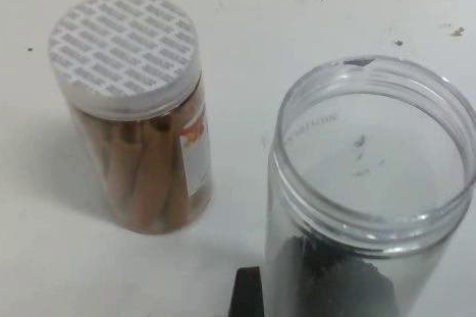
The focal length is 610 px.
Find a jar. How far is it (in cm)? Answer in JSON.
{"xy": [376, 217], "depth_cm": 16.6}
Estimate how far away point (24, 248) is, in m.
0.34
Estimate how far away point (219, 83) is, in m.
0.42
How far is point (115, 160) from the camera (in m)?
0.30
